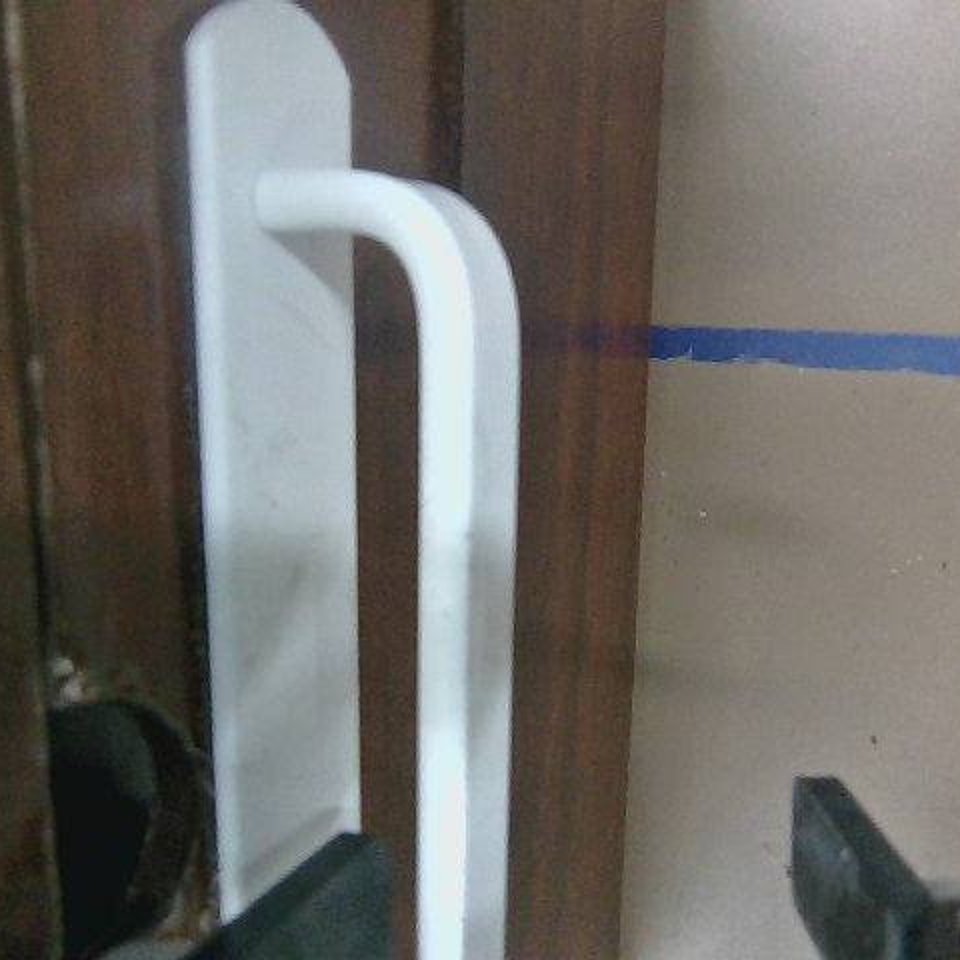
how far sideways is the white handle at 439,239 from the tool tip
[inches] It's 0.8 inches left.
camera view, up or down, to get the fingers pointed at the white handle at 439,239 Move up in the image.
